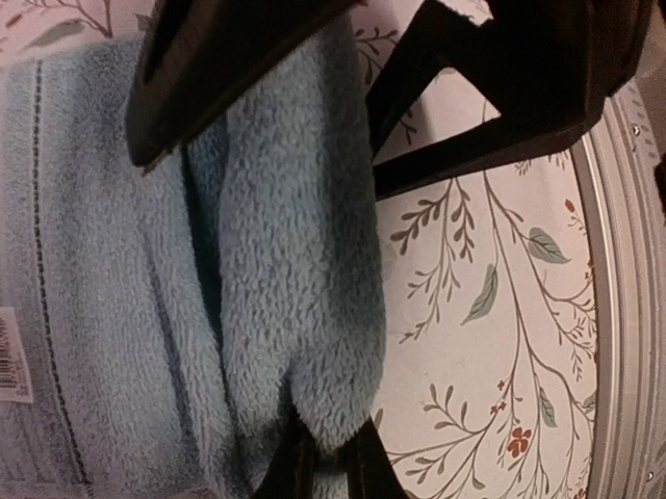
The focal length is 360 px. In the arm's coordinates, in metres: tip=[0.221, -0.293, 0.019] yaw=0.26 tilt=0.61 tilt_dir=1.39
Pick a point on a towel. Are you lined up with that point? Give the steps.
Towel: pixel (193, 298)
Spot straight below the gripper: (331, 424)
Offset right in the image ≈ -0.038 m
Offset up in the image ≈ 0.037 m
Image right, in the arm's axes = (cos(yaw), sin(yaw)) = (cos(0.26), sin(0.26)) = (0.966, 0.257)
Image up, in the arm's axes = (-sin(yaw), cos(yaw)) = (-0.257, 0.966)
Move = offset right * image right + offset up * image up = -0.038 * (0.966, 0.257) + 0.037 * (-0.257, 0.966) = (-0.046, 0.026) m
Target = tip + move = (0.221, -0.293) + (-0.046, 0.026) = (0.175, -0.267) m
Distance to move = sqrt((-0.046)^2 + 0.026^2) = 0.053 m
Lined up (within 0.02 m)? 0.053 >= 0.02, so no
